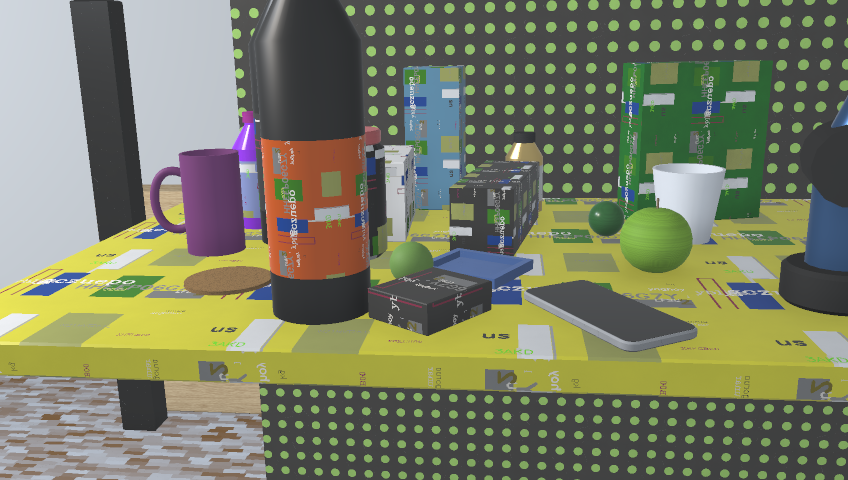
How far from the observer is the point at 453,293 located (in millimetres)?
635

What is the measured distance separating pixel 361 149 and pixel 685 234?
33.2 cm

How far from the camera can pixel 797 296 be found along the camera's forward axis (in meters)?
0.662

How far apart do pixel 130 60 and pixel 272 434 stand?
2919mm

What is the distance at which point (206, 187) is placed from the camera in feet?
2.785

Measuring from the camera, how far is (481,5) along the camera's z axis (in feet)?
4.451

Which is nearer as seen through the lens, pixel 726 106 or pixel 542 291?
pixel 542 291

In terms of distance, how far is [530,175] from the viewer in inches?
36.98

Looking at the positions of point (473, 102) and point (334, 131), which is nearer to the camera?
point (334, 131)

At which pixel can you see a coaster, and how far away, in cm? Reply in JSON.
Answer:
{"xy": [227, 280], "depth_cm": 76.3}

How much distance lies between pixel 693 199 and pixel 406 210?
331mm

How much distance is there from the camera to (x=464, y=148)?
3.690ft

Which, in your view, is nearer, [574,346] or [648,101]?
[574,346]

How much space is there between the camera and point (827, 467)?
149.5 centimetres

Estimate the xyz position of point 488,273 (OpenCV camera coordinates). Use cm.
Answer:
(6.5, 3.4, 77.4)

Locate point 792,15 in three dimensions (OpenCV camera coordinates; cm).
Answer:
(62.7, -38.2, 130.4)

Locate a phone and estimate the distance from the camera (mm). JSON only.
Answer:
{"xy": [611, 315], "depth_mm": 632}

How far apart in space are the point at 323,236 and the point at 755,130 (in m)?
0.630

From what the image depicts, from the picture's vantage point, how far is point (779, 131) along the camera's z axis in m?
1.353
